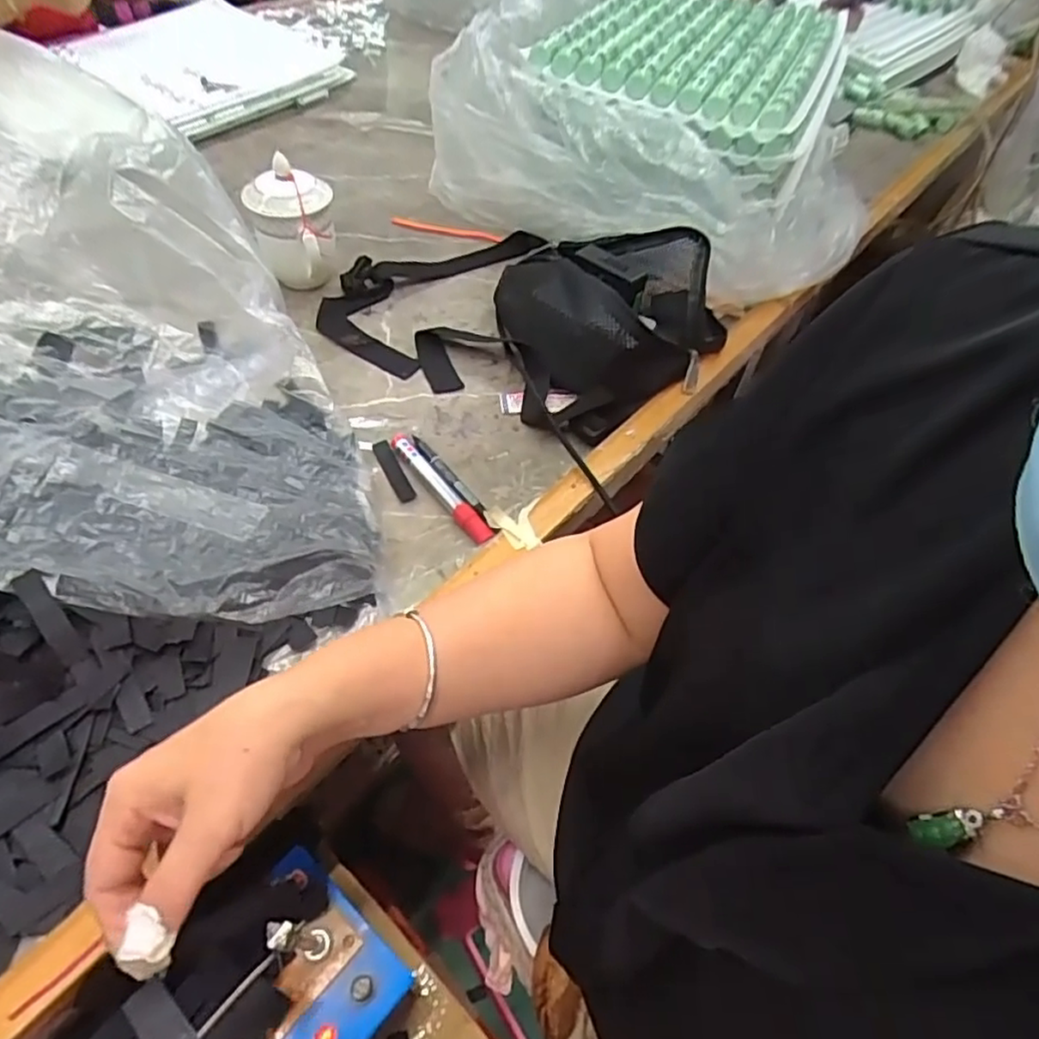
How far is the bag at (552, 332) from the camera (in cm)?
67.6
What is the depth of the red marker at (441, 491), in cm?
54.8
